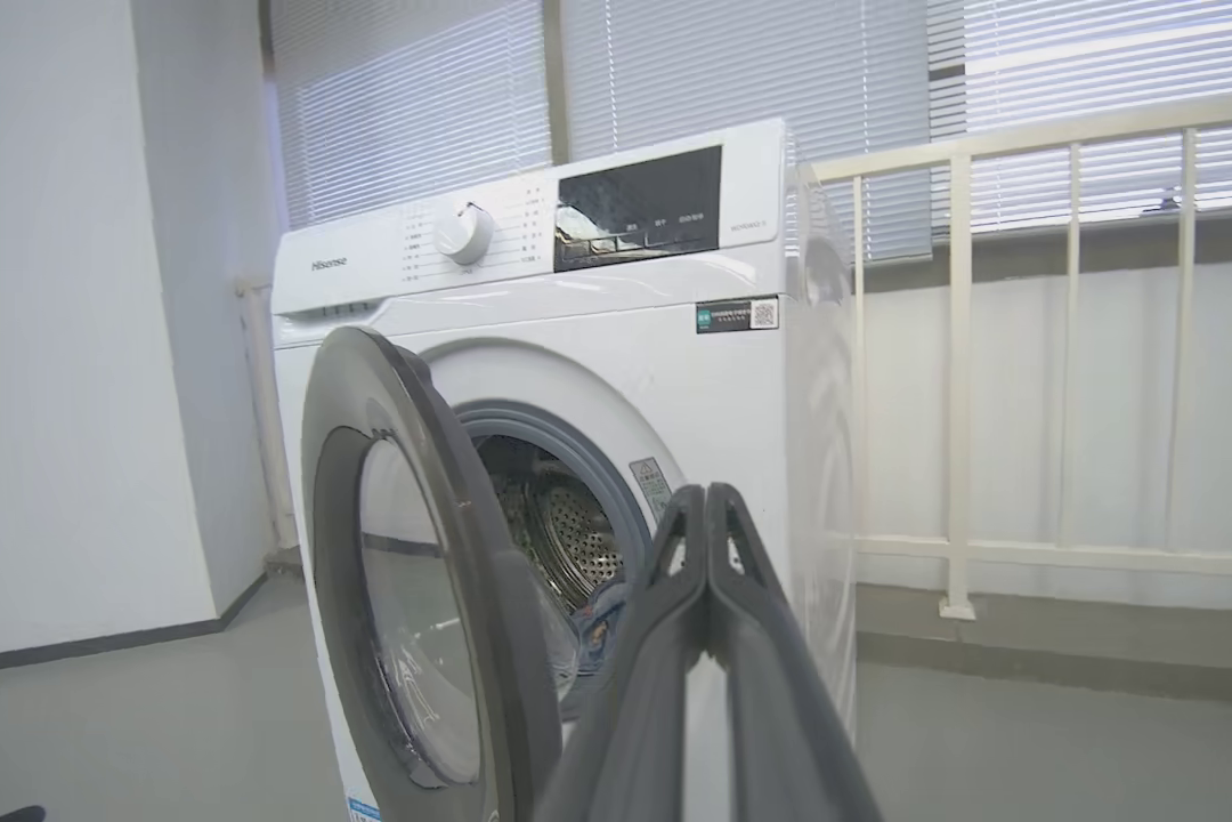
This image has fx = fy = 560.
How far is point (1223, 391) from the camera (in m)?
1.005
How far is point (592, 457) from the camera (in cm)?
50.0
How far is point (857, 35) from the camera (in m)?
1.082
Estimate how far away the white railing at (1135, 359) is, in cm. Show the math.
Real size ≈ 85.5 cm
Endpoints: (1116, 112), (1152, 570)
Size in pixels = sqrt((1152 - 1116)^2 + (570 - 112)^2) = 459 px
Distance = focal length * real size / size in pixels = 560 * 85.5 / 459 = 104.3 cm
